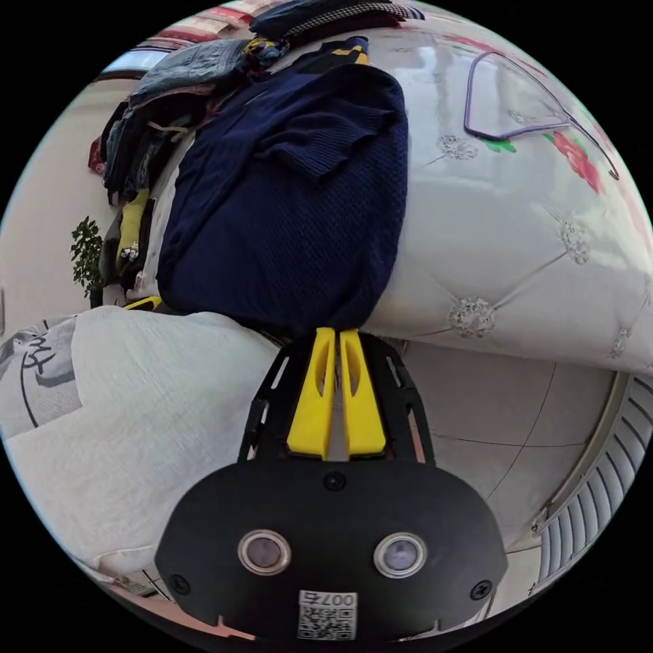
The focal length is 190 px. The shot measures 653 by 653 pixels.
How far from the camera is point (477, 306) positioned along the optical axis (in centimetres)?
12.0

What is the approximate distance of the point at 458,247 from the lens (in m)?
0.115

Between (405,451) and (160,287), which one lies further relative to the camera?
(160,287)

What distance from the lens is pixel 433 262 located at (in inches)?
4.97

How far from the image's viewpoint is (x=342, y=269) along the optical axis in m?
0.156

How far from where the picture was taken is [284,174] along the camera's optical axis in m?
0.167

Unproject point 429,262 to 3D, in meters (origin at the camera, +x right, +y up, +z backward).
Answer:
(0.078, 0.052, -0.128)

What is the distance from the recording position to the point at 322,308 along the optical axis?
17.2 centimetres

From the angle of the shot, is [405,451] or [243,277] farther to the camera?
[243,277]

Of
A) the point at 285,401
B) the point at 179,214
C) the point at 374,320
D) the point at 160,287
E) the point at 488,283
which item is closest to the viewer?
the point at 285,401

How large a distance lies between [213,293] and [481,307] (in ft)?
1.065

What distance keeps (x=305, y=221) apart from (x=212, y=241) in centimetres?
17.6

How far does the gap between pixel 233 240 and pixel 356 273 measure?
0.176 meters

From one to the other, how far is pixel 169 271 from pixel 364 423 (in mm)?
489

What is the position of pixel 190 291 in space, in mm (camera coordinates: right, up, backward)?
(-255, 75, -296)

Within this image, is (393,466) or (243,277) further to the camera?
(243,277)

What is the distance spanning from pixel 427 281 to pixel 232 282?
225 millimetres

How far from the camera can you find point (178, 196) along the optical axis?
332mm

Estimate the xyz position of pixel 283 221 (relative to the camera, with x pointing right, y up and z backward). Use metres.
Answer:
(-0.046, 0.114, -0.176)

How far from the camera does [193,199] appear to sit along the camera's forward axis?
271 mm

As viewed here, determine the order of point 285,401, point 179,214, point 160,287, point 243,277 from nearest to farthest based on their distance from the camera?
point 285,401 → point 243,277 → point 179,214 → point 160,287

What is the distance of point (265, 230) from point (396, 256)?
0.469 ft

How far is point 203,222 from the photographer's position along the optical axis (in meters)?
0.250
